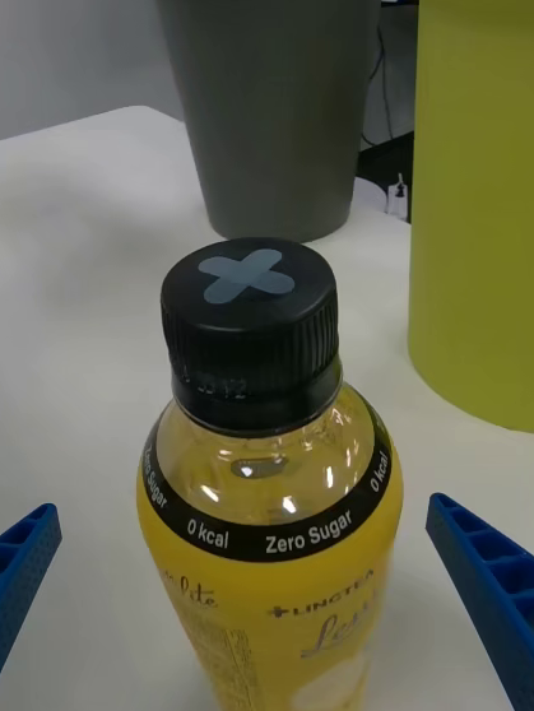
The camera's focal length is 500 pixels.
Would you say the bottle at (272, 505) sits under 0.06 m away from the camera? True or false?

False

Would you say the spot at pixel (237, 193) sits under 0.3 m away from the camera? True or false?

False

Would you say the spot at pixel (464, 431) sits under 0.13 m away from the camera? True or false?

False

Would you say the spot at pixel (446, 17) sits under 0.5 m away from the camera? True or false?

True

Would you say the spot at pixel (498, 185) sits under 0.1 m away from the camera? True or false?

False

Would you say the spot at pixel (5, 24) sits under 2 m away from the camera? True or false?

True

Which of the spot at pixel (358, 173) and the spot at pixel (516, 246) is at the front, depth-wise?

The spot at pixel (516, 246)

